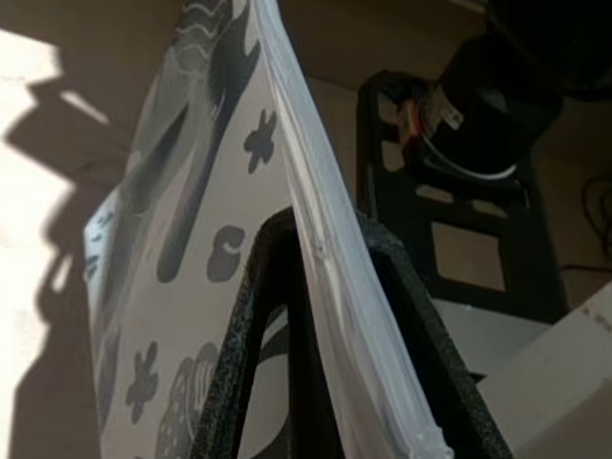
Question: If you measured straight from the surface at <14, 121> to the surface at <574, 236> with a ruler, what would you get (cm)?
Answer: 160.5

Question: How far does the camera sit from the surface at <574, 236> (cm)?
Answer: 184.0

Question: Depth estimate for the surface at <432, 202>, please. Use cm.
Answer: 66.5

